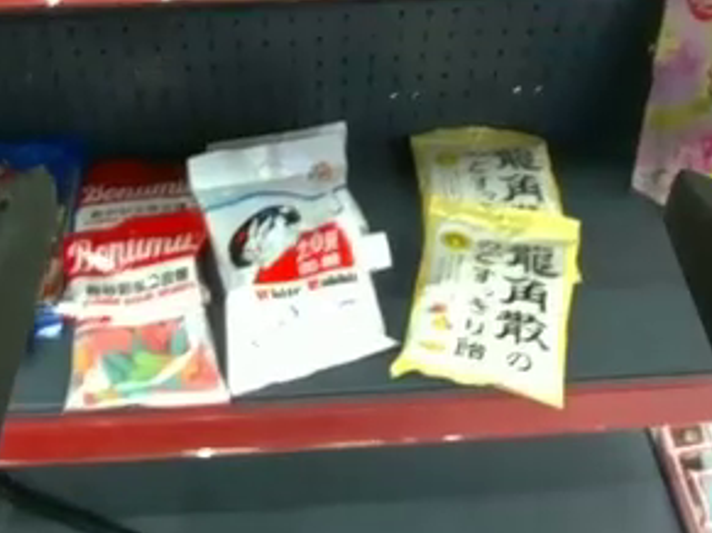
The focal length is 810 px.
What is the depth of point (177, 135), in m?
0.809
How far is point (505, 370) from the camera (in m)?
0.629
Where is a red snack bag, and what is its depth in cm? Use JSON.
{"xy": [143, 358], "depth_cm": 64.6}
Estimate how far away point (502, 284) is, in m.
0.680
